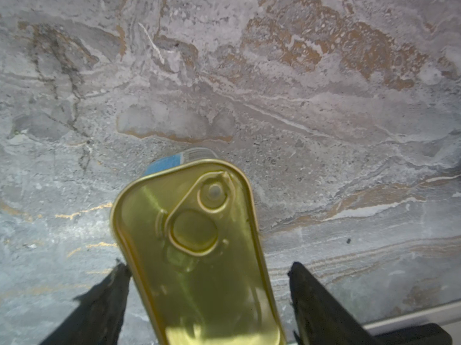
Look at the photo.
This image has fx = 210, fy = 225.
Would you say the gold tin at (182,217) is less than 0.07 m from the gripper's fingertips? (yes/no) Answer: Yes
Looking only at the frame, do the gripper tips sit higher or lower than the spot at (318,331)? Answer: Higher
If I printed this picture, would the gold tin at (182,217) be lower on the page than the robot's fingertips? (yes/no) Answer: No
